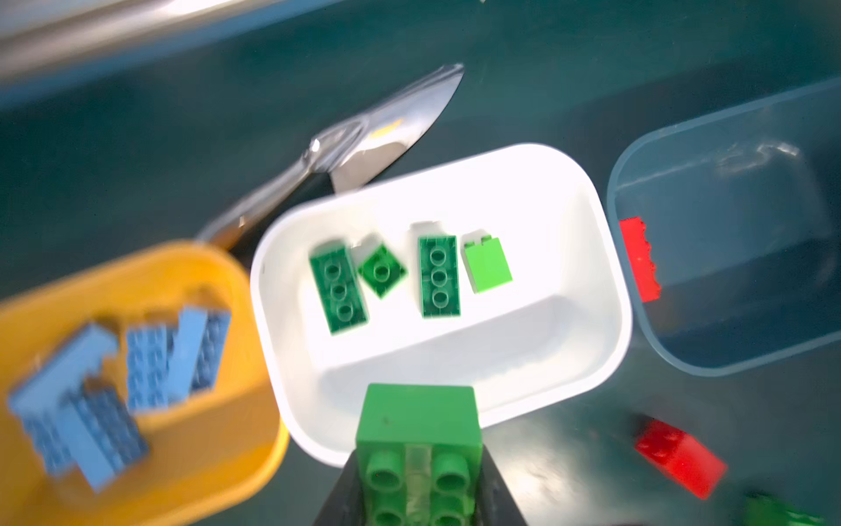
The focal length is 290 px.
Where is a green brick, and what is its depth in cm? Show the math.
Location: (436, 249)
Opposite edges: (420, 277), (457, 275)
Size in the image = √((457 − 420)² + (277 − 275)²) = 37 px
Physical size ≈ 3.1 cm
Distance from the camera = focal length × physical size ÷ size in the image = 290 × 3.1 ÷ 37 = 24.3 cm
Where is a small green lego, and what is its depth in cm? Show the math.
Location: (486, 261)
Opposite edges: (467, 269), (505, 256)
Size in the image = √((505 − 467)² + (269 − 256)²) = 40 px
Physical size ≈ 3.3 cm
Distance from the camera = focal length × physical size ÷ size in the image = 290 × 3.3 ÷ 40 = 23.9 cm
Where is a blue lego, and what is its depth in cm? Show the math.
Location: (94, 424)
Opposite edges: (76, 396), (123, 470)
Size in the image = √((123 − 76)² + (470 − 396)²) = 88 px
Physical size ≈ 6.6 cm
Distance from the camera = focal length × physical size ÷ size in the image = 290 × 6.6 ÷ 88 = 21.8 cm
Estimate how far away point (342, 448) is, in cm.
21.5
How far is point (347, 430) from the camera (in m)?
0.24
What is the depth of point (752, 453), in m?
0.26
